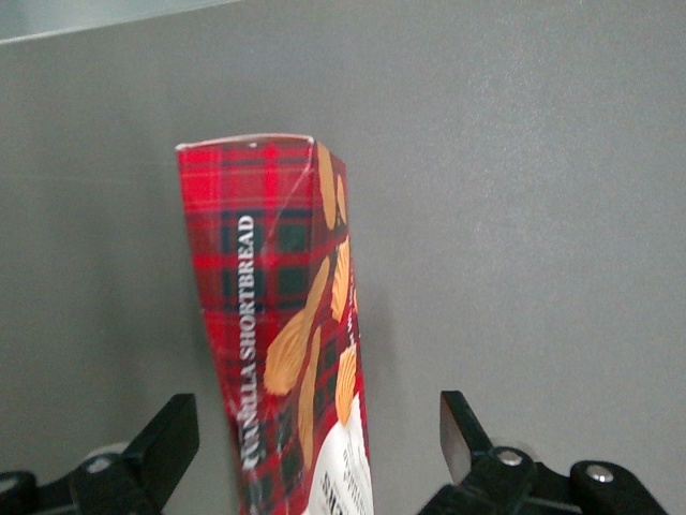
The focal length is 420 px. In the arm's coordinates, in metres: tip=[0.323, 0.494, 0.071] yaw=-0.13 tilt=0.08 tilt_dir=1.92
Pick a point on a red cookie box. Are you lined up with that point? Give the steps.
Red cookie box: at (288, 354)
Going straight down, the gripper lands at: (315, 396)
Offset right in the image ≈ -0.004 m
Offset up in the image ≈ 0.029 m
Image right, in the arm's axes = (cos(yaw), sin(yaw)) = (cos(-0.13), sin(-0.13)) = (0.992, -0.130)
Image up, in the arm's axes = (-sin(yaw), cos(yaw)) = (0.130, 0.992)
Move = offset right · image right + offset up · image up = -0.004 · (0.992, -0.130) + 0.029 · (0.130, 0.992) = (0.000, 0.029) m
New position = tip + move = (0.323, 0.494) + (0.000, 0.029) = (0.323, 0.523) m
Length of the move = √(0.000² + 0.029²) = 0.029 m
Lined up (within 0.02 m)? 0.029 ≥ 0.02, so no
